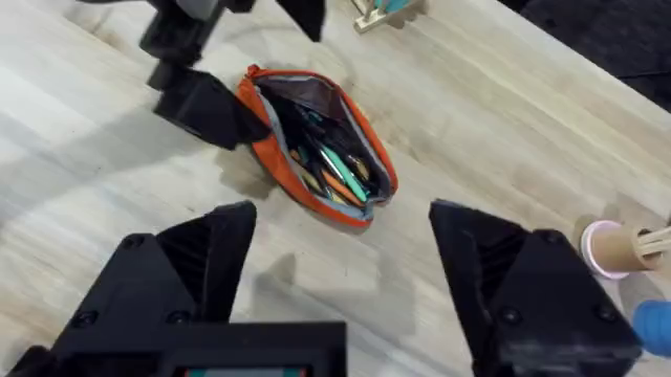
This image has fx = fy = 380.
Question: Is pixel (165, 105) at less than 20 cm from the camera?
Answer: no

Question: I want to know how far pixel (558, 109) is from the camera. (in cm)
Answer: 59 cm

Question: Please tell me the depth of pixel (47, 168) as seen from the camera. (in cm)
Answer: 44 cm

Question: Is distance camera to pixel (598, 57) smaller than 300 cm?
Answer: yes

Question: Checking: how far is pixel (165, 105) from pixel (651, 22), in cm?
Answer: 243 cm

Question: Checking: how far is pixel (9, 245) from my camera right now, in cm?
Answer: 42 cm

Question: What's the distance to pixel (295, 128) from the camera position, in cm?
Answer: 46 cm

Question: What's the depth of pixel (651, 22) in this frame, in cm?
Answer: 189 cm

